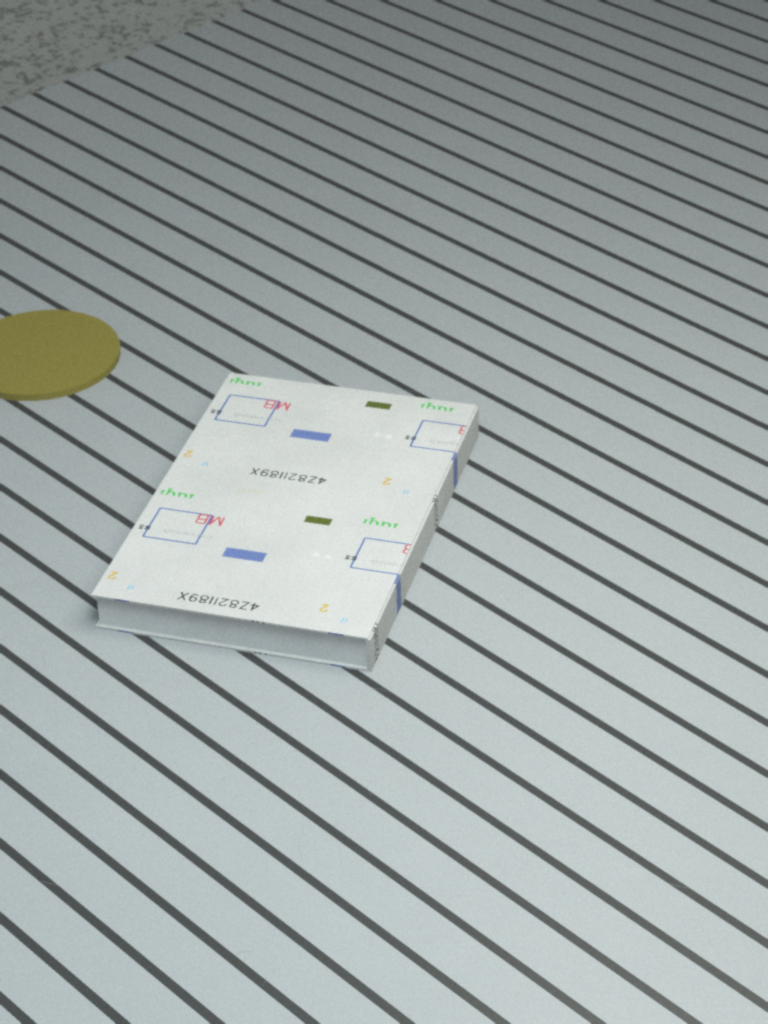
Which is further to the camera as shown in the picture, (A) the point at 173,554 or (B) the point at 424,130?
(B) the point at 424,130

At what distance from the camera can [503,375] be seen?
1.27 meters

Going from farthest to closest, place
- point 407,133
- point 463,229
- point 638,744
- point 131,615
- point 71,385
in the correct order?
1. point 407,133
2. point 463,229
3. point 71,385
4. point 131,615
5. point 638,744

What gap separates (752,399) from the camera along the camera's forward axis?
4.076ft

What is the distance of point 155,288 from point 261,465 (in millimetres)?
217

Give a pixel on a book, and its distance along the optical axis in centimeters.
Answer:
[291,521], 113.6 centimeters

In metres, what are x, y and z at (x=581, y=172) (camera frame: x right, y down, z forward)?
(0.118, -0.203, 1.448)

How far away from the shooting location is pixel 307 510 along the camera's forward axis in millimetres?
1143

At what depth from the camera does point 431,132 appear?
58.94 inches

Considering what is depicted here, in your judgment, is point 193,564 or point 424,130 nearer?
point 193,564

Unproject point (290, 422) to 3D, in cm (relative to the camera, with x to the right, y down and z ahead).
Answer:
(-4.6, -4.4, 120.4)

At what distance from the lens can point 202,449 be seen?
46.74 inches

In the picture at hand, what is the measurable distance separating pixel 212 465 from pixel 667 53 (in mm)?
556

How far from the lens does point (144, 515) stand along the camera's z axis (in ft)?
3.75

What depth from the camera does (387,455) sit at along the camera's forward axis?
1178mm

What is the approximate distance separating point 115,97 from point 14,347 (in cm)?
30.9

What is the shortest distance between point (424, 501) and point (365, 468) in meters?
0.04

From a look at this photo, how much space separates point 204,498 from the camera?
115.3 centimetres
